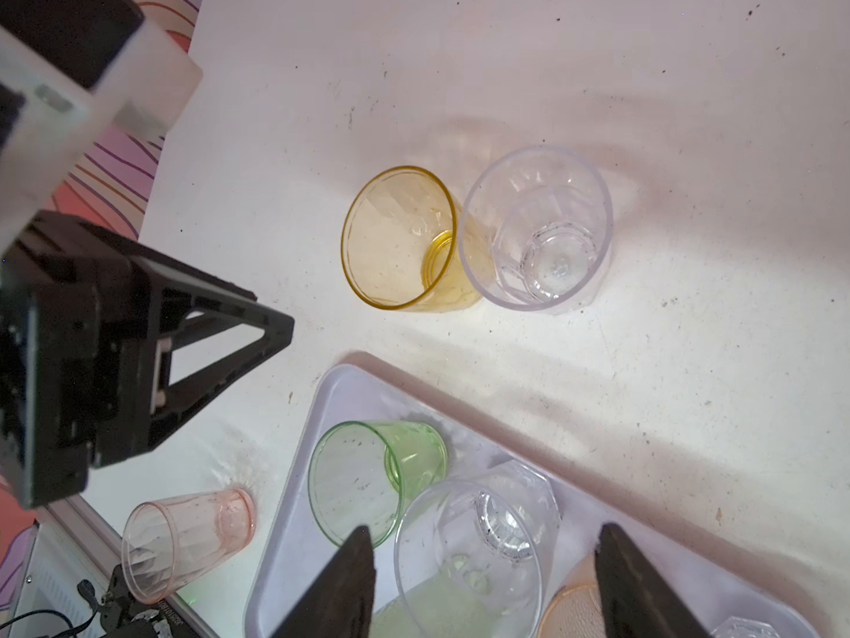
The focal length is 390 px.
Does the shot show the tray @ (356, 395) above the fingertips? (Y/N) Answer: Y.
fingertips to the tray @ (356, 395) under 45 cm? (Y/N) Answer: Y.
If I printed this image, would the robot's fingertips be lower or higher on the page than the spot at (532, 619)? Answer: Higher.
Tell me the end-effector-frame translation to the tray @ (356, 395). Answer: 11.5 cm left, then 12.1 cm down, then 22.2 cm forward.
